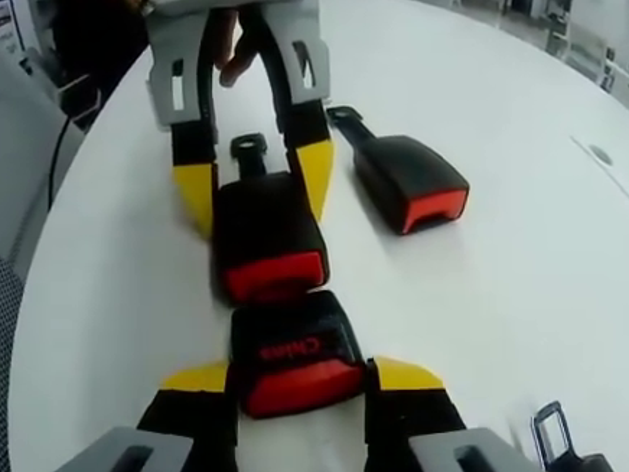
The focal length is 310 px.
Checking: how far is the point at (520, 129) from my camera right now, in centimeters?
The point at (520, 129) sits about 26.9 cm away.
Work out how far the point at (191, 305) is from the camera's viewpoint. Report lengths in centimeters.
I'd estimate 15.0 cm.
Is the separation between the point at (364, 160) and the camera under 40 cm? (Y/N)
Y
Please tell me the depth of the point at (495, 94) as seen from the camera. Report lengths in centimeters.
The depth is 32.9 cm.
What is the depth value of the point at (346, 423), in centimeters?
Around 11.2 cm.
Which of the point at (44, 300) and the point at (169, 9) is the camera farther from?
The point at (44, 300) is further.
How distant is the point at (520, 129) from the point at (495, 94), in centimeters?
My estimate is 9.5 cm.
